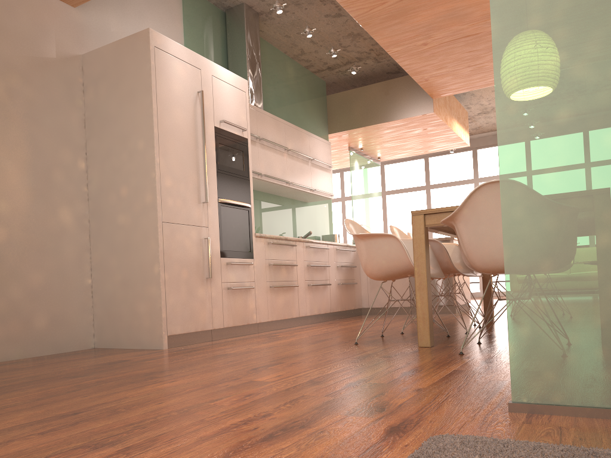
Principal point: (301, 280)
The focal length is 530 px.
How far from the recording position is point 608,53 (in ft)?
4.54

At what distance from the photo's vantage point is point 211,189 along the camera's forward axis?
4.23m

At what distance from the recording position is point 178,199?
3889 millimetres

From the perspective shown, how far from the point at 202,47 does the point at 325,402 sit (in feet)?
15.2

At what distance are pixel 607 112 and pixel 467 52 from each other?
472cm

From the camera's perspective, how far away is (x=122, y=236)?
153 inches

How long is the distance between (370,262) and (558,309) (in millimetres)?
1992

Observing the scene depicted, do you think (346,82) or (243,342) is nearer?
(243,342)

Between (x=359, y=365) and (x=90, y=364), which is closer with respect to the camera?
(x=359, y=365)

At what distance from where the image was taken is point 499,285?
10753 millimetres

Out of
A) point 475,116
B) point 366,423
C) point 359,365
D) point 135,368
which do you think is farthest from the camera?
point 475,116

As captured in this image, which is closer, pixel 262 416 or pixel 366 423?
pixel 366 423

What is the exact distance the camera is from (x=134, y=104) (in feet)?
12.5

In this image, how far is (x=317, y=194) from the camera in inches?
257

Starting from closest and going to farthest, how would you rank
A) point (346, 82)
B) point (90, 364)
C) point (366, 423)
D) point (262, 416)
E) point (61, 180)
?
point (366, 423) < point (262, 416) < point (90, 364) < point (61, 180) < point (346, 82)

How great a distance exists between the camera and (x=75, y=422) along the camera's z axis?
64.6 inches

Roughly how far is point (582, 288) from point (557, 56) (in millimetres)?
639

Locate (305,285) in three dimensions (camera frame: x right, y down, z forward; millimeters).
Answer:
(37, 54, 5477)

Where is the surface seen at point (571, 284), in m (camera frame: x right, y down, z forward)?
(0.73, 0.01, 1.43)

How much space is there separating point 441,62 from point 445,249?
9.91 feet

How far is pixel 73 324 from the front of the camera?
390 cm

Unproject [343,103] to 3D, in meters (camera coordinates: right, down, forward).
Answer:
(0.60, -2.55, 7.61)

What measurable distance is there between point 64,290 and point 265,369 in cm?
206
